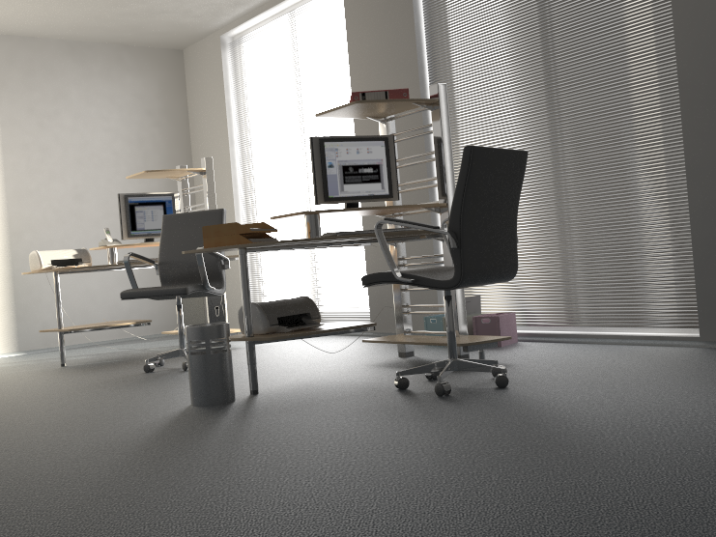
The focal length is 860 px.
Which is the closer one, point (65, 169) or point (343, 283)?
point (343, 283)

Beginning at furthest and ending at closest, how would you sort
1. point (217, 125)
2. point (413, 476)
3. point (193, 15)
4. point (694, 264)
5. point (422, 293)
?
point (217, 125)
point (193, 15)
point (422, 293)
point (694, 264)
point (413, 476)

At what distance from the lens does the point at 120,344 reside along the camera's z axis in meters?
8.13

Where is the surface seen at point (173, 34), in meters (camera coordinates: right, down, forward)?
(-1.82, -2.32, 8.40)

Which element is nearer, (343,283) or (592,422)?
(592,422)

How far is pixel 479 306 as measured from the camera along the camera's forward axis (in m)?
5.68

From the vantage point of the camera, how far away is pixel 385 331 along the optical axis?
6690mm

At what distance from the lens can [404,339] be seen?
16.1 feet

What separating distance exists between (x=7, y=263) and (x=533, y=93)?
506cm

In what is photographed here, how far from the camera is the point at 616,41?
16.3 feet

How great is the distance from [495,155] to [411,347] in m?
1.83

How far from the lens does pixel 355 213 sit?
4.84 m

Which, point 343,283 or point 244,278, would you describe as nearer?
point 244,278

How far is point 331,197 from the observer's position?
15.5 ft

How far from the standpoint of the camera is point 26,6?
715 cm

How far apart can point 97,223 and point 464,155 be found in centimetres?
565

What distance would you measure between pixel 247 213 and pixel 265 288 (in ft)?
2.50

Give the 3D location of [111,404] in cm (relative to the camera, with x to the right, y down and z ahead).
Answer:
(-122, 67, 422)

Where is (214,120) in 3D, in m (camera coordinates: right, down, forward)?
(-1.44, -1.49, 8.58)

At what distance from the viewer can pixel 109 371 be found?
577 centimetres

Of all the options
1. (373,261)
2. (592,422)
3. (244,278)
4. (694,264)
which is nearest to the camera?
(592,422)

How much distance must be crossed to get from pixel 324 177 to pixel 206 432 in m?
1.85

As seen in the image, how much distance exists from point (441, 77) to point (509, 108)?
70 centimetres
